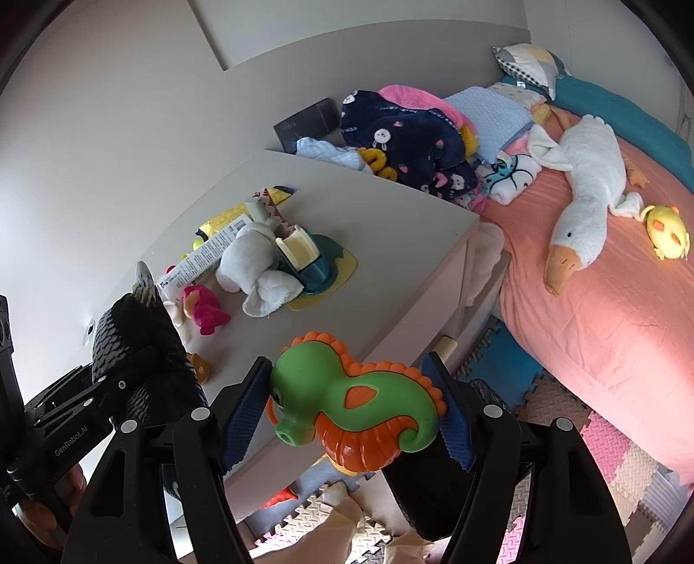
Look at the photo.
Query: depth check: point (428,80) beyond point (153,457)?
Result: yep
Query: Find the depth of point (502,92). Use cm.
Result: 85.2 cm
Query: How much farther into the scene does point (348,249) lie than point (412,437) in cm?
Result: 19.7 cm
Query: distance camera point (332,411)
Use cm.
Result: 8.8 cm
Query: From the camera, how far is point (193,178) in cm?
Result: 45.6 cm
